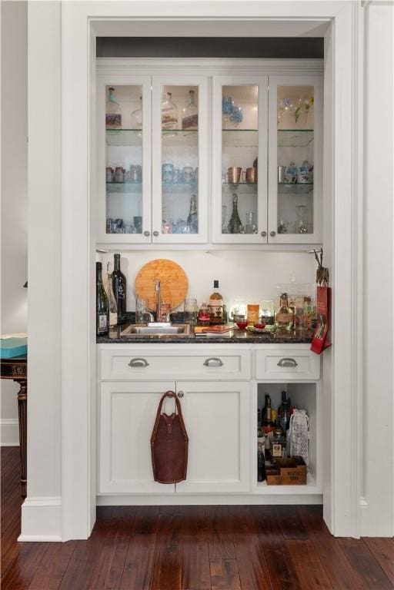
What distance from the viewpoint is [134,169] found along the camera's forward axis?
8.85 ft

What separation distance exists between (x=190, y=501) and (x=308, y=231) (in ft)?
5.34

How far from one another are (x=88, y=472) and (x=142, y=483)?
1.03 ft

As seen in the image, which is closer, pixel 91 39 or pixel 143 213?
pixel 91 39

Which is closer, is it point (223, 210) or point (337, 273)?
point (337, 273)

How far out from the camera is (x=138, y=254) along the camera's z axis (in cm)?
300

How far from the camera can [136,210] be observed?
271 centimetres

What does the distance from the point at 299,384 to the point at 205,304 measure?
2.51ft

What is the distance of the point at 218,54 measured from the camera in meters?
2.75

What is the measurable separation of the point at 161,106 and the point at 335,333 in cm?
161

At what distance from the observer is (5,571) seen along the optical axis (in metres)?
1.89

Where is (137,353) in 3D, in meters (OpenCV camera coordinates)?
(-0.30, 0.30, 2.34)

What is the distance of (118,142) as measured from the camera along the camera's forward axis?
2693mm

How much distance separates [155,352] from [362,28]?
182 centimetres

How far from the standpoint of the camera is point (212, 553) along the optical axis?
2.01 m

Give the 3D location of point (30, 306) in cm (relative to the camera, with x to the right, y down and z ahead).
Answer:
(-77, 6, 213)

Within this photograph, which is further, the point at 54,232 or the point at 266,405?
the point at 266,405

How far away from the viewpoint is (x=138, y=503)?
7.80 feet

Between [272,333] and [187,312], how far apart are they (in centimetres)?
68

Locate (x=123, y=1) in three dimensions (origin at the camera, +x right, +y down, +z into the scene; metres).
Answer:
(-0.34, -1.36, 2.12)

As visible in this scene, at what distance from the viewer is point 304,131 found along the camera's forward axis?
2.68m
